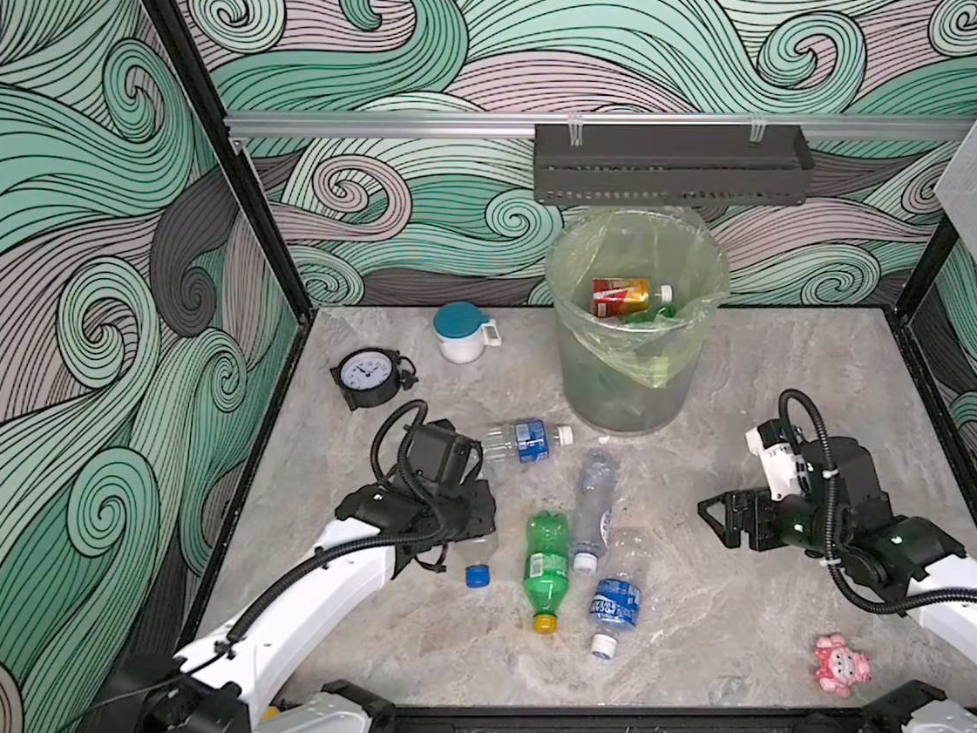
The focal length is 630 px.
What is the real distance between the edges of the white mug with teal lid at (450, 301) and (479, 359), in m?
0.12
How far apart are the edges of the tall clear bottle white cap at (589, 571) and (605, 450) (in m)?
0.19
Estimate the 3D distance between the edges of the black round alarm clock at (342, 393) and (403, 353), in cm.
12.5
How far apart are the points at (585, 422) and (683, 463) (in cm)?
17.4
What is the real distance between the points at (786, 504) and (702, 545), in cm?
24.1
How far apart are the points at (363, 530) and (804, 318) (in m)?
0.94
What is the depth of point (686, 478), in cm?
100.2
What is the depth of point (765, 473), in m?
0.74
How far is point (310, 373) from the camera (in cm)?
113.7
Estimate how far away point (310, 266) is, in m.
1.20
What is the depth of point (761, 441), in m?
0.76
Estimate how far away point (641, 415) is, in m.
1.00
